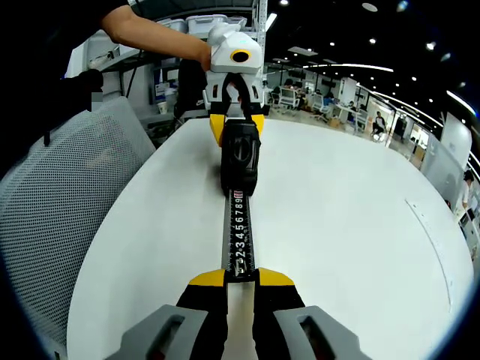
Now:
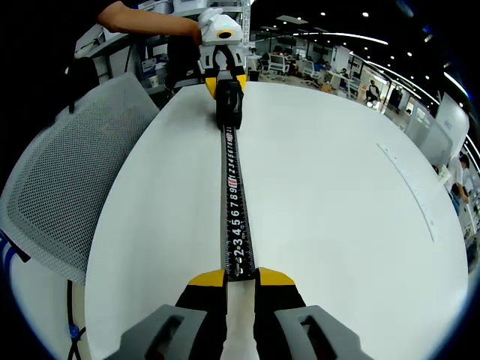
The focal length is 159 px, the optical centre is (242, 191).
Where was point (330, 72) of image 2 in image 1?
[338, 106]
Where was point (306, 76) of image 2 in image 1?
[315, 111]
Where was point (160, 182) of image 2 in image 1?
[138, 276]
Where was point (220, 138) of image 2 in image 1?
[225, 210]
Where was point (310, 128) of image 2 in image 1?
[340, 190]
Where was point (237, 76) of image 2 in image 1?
[252, 116]
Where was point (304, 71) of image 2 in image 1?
[313, 105]
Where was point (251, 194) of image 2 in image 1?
hidden
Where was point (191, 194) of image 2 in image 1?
hidden
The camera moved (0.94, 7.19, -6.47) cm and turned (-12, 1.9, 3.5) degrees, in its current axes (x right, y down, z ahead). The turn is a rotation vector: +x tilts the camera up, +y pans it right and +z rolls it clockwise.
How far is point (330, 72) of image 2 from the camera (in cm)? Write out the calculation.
Match in image 1: (338, 106)
Lens distortion: too large to triangulate
Depth ≈ 309.5 cm
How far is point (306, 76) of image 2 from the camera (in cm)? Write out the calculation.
Match in image 1: (315, 111)
Lens distortion: too large to triangulate
Depth ≈ 354.5 cm
